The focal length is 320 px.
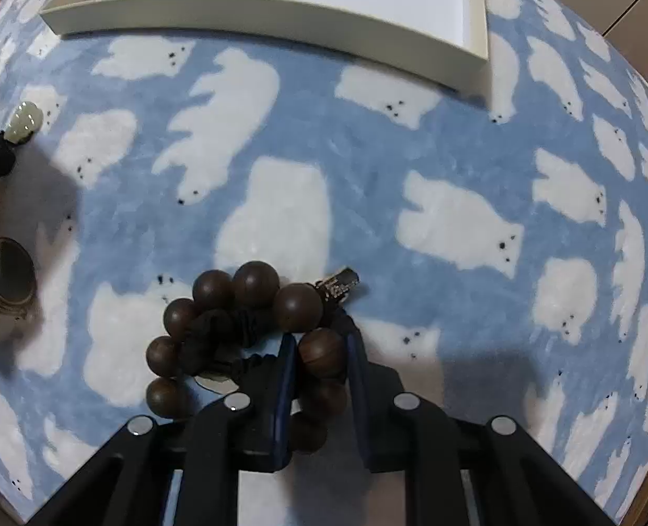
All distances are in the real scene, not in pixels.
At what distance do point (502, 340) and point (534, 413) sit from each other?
56mm

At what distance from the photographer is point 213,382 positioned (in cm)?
13.0

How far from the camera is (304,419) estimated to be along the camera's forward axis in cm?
11.0

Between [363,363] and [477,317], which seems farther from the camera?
[477,317]

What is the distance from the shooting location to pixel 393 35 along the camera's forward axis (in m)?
0.14

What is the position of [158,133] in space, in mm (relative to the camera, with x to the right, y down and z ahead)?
(-90, -70, 148)

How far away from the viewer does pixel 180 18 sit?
5.61 inches

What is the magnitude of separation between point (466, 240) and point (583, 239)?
0.10 m

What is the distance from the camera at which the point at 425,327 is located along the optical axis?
147mm

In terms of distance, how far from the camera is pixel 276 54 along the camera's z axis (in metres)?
0.16

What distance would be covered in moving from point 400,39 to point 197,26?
126mm

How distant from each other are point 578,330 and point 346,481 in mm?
163

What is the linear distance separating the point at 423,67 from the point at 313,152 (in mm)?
84

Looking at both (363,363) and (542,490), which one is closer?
(542,490)

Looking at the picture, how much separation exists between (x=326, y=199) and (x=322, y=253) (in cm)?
2.6

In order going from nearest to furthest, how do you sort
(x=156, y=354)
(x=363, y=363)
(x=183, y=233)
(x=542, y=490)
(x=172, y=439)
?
1. (x=542, y=490)
2. (x=172, y=439)
3. (x=363, y=363)
4. (x=156, y=354)
5. (x=183, y=233)

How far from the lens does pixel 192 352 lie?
0.388ft

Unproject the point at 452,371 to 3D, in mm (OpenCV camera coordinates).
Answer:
(64, 54, 145)

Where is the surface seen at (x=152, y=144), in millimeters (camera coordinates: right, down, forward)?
(-92, -63, 147)

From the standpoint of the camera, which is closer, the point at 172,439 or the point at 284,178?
the point at 172,439

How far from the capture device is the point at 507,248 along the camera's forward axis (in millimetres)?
155

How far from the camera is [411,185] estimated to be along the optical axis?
15.5 centimetres

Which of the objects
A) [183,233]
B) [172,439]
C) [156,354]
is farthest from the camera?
[183,233]
